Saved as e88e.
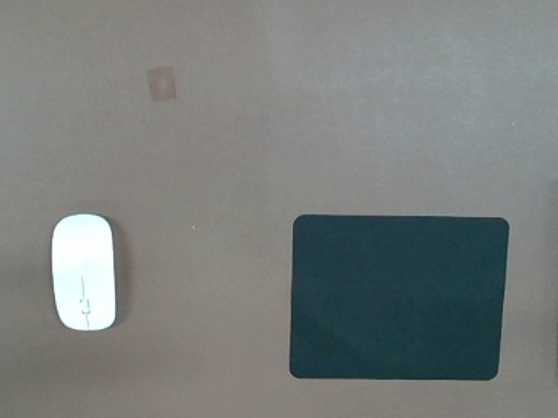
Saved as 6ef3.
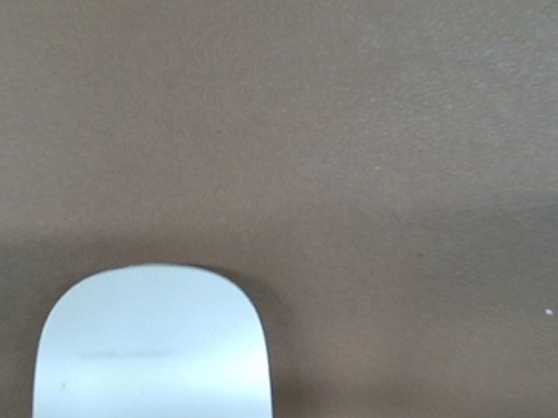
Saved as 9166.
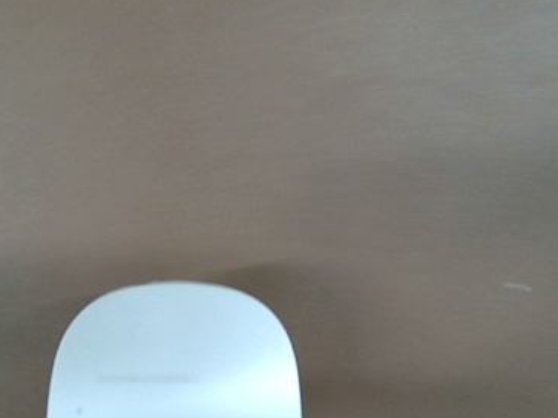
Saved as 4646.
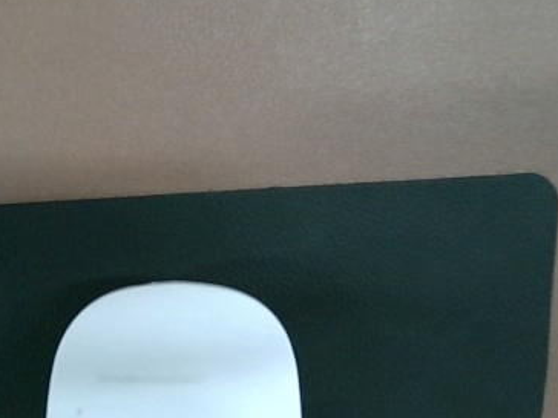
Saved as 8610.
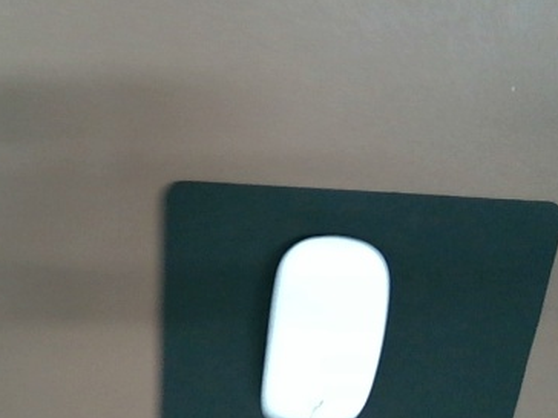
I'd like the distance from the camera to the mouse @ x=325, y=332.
About 31 cm
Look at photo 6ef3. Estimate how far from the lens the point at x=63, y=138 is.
About 15 cm
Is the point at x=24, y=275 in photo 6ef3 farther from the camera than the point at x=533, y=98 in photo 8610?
No
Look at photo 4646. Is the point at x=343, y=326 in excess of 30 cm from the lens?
No
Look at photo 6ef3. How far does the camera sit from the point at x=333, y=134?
About 15 cm
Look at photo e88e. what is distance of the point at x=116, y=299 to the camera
About 55 cm
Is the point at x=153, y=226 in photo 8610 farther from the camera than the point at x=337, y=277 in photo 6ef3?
Yes
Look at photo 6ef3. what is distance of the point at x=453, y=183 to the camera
About 16 cm
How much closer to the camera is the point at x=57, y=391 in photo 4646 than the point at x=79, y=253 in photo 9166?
4 cm
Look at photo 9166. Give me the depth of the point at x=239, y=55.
About 17 cm
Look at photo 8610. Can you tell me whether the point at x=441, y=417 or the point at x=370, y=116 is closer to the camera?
The point at x=370, y=116
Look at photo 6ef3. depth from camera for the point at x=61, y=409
About 13 cm
